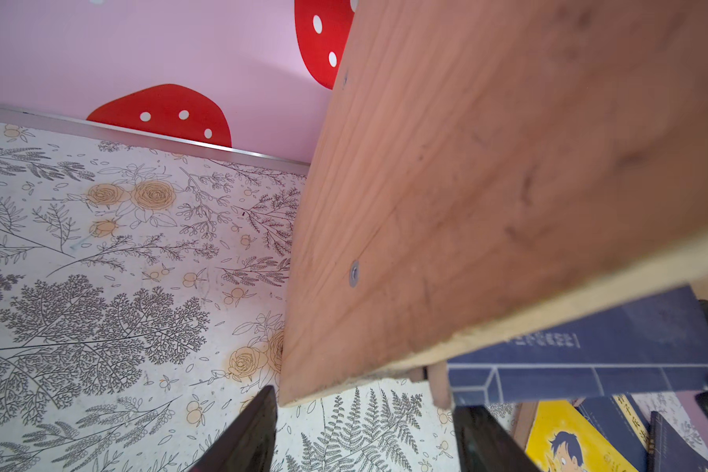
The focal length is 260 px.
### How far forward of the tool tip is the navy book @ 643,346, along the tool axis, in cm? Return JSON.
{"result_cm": 2.2}

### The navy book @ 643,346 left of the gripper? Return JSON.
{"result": false}

